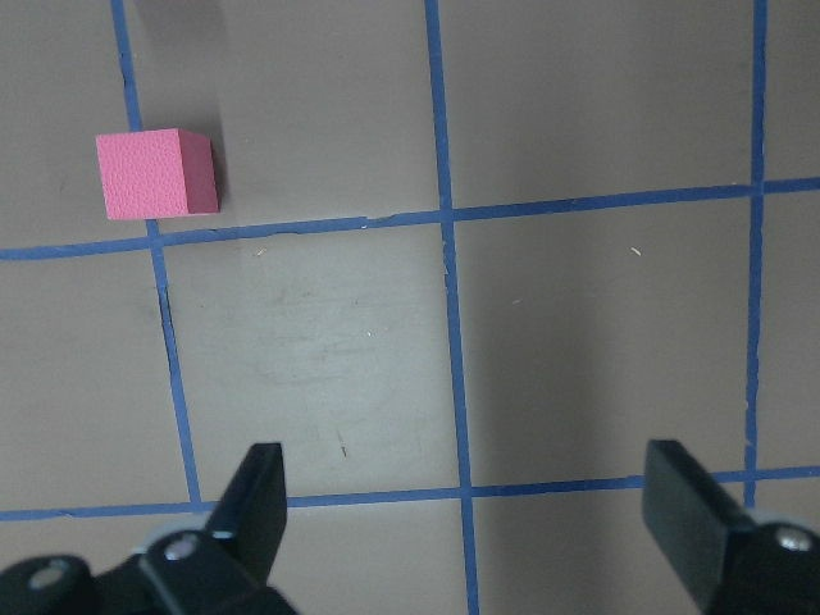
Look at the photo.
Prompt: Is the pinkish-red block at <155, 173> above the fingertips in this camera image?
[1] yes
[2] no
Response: 1

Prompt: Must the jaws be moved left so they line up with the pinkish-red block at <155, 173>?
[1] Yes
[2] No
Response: 1

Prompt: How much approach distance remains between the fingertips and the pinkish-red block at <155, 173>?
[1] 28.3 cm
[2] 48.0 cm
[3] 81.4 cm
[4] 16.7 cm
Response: 1

